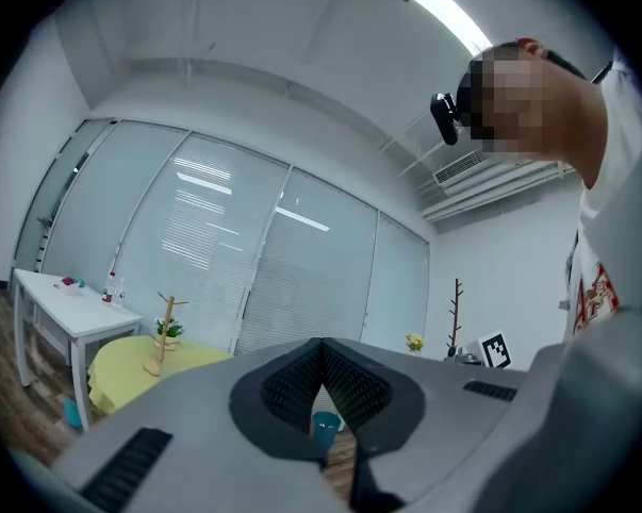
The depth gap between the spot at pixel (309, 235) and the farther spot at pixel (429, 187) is 0.87 meters.
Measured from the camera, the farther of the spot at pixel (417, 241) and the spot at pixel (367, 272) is the spot at pixel (417, 241).
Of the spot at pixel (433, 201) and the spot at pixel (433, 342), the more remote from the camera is the spot at pixel (433, 201).
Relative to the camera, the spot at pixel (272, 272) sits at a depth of 1.18 meters.
